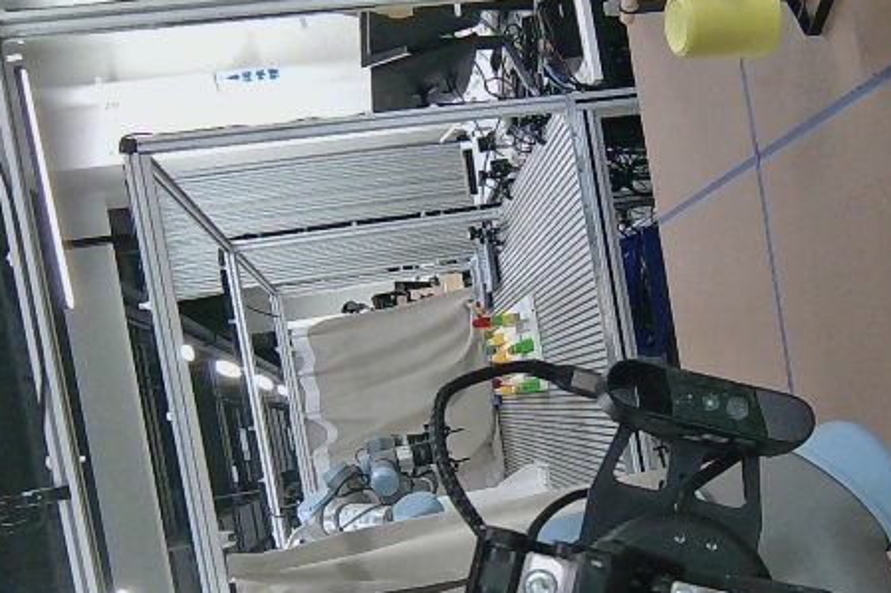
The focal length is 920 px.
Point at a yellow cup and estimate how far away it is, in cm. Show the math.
Location: (727, 16)
Opposite edges: (665, 11), (780, 11)
Size in pixels = 780 - 665 = 115 px
True size ~ 10.1 cm
Distance from the camera = focal length * true size / size in pixels = 920 * 10.1 / 115 = 80.8 cm
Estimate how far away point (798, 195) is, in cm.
99.2
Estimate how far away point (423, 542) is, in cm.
197.2
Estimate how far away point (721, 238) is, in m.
1.226
